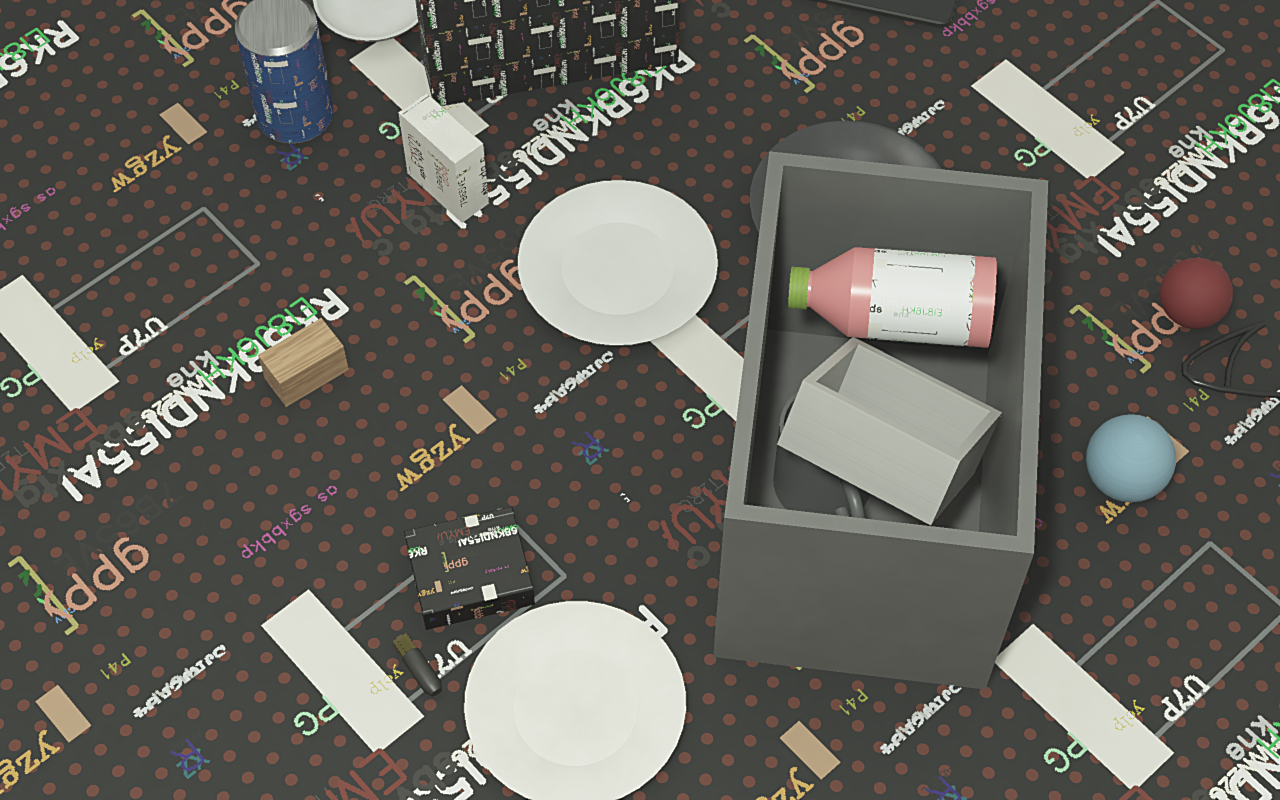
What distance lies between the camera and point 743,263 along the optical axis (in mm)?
1750

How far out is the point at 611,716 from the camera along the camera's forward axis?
1.541 meters

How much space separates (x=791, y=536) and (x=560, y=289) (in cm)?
41.5

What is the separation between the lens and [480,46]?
1.778 m

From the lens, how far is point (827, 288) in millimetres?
1504

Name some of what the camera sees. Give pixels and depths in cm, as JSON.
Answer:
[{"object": "can", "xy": [285, 69], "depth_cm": 172.6}, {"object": "plate", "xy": [617, 262], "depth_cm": 174.6}]

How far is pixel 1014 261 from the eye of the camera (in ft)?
5.189

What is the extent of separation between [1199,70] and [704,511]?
617 mm

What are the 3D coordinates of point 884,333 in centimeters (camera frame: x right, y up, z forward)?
(17.3, 4.7, 150.5)

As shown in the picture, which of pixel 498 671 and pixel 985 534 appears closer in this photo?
pixel 985 534

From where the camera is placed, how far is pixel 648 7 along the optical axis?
1786 mm

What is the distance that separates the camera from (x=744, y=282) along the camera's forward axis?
1741 millimetres

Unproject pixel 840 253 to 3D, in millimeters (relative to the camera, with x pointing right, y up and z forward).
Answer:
(152, 111, 1611)

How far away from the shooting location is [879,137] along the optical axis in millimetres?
1796

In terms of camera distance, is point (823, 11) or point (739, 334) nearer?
point (739, 334)

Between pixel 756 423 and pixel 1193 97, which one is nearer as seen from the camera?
pixel 756 423

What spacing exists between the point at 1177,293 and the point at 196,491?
2.566 ft

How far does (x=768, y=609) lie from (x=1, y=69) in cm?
85.8
